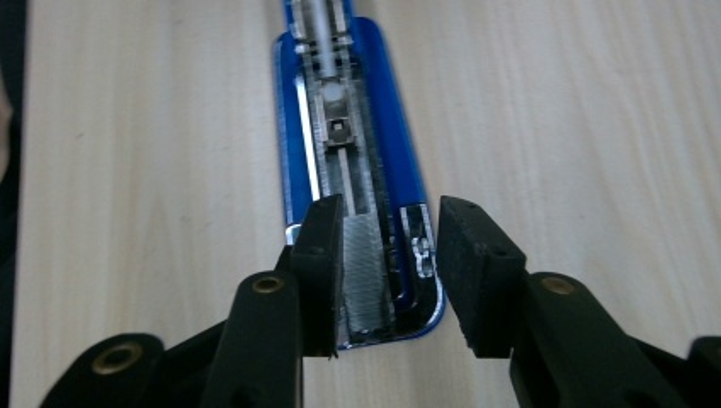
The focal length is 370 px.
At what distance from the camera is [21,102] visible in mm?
196

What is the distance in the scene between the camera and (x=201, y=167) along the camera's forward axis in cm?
16.2

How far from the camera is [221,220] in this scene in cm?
15.7

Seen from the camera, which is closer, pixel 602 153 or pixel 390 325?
pixel 390 325

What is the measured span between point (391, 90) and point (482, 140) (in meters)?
0.04

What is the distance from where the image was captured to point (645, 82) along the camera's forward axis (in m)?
0.15

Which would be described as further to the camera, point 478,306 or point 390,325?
point 390,325

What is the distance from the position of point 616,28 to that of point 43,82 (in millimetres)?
264

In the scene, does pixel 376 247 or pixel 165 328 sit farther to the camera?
pixel 165 328

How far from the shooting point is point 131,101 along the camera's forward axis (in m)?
0.17

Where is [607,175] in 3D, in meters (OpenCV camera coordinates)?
(0.101, -0.011, 0.149)

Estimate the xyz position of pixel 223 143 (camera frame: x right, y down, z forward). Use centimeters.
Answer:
(-6.0, -2.7, 16.3)

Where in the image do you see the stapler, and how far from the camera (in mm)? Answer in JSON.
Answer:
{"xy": [349, 128], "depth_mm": 130}

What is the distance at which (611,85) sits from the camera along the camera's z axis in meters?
0.15

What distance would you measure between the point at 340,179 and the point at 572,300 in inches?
3.37

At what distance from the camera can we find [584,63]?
158 mm

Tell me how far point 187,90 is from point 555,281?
0.17 meters

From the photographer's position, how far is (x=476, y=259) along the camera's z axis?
0.241ft
